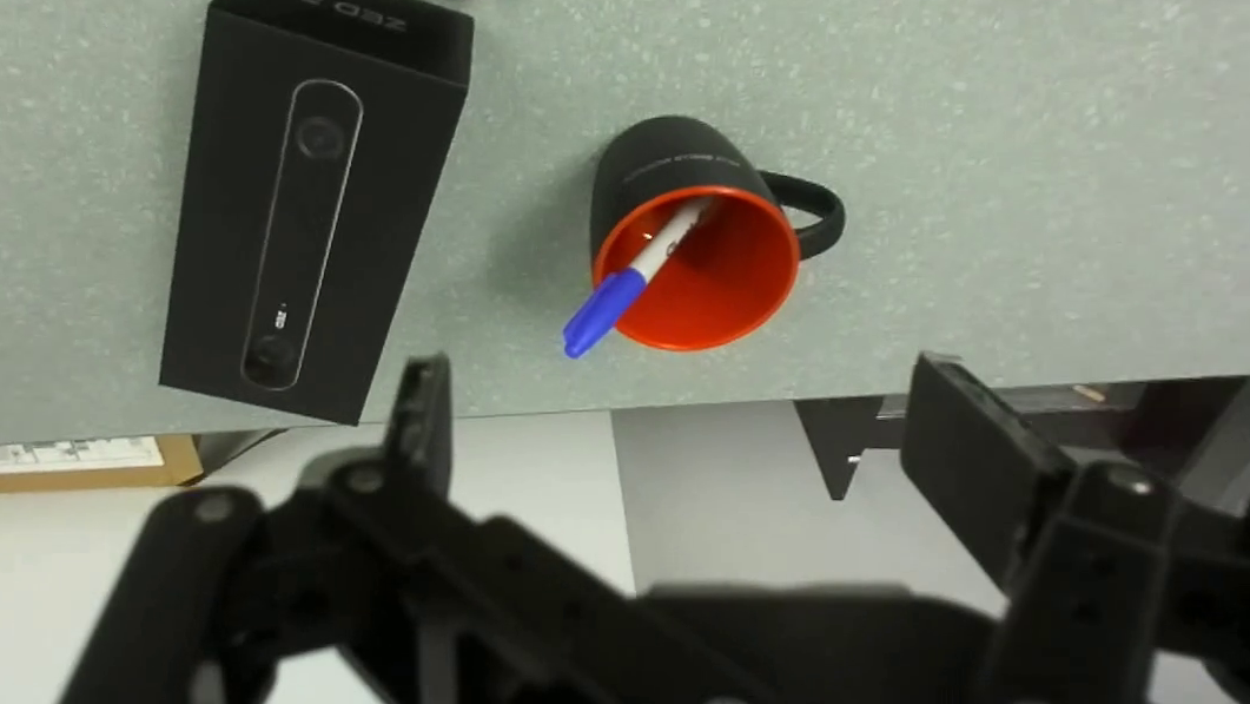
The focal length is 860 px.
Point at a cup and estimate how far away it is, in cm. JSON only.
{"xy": [716, 293], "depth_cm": 41.9}
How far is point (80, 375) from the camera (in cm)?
53.5
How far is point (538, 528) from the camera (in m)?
0.830
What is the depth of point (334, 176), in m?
0.361
